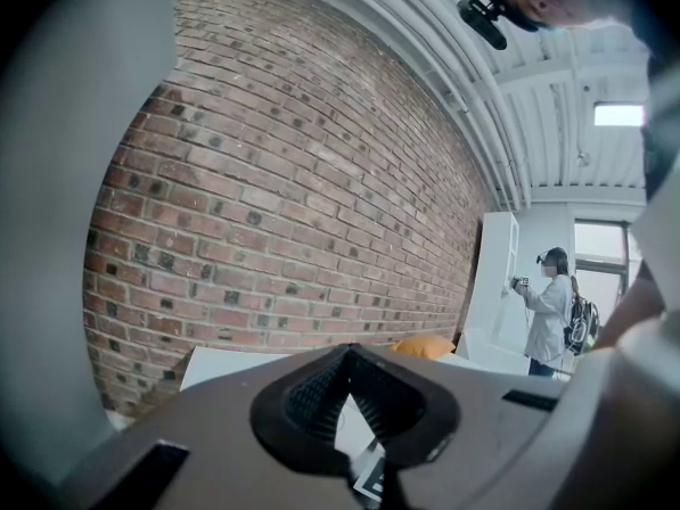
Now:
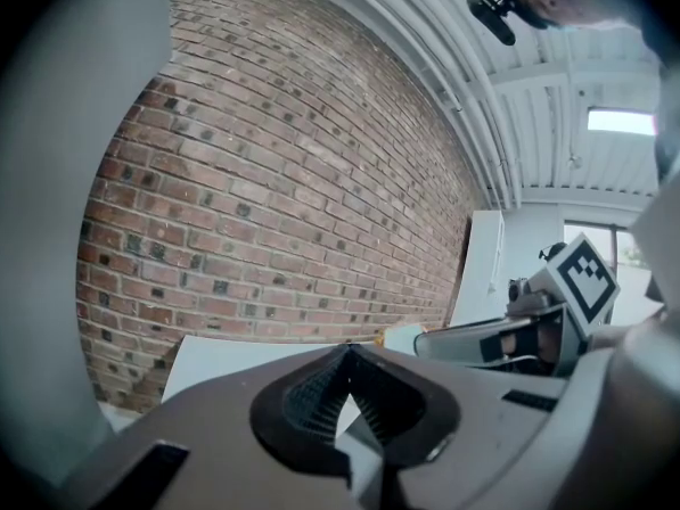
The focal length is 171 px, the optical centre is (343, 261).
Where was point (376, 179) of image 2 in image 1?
[387, 184]
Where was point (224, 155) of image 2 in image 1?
[234, 162]
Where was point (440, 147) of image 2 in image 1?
[448, 149]
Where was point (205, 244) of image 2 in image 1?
[215, 253]
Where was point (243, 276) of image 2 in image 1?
[254, 285]
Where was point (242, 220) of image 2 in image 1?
[253, 228]
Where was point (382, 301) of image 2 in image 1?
[395, 308]
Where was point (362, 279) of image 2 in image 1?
[376, 286]
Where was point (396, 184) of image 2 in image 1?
[408, 189]
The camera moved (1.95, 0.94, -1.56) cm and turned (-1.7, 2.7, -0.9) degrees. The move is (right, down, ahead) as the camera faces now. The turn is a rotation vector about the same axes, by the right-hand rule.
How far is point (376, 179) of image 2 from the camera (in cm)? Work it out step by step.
Same point in image 1: (387, 184)
Lens distortion: small
Without the rotation = (387, 184) rotated by (1.7, -2.7, 0.9) degrees = (380, 179)
Disparity in x = 380 - 376 = 4 px, too small to triangulate
Depth ≈ 72.4 cm
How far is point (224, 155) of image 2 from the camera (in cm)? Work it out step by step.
Same point in image 1: (234, 162)
Lens distortion: too large to triangulate
Depth ≈ 39.0 cm
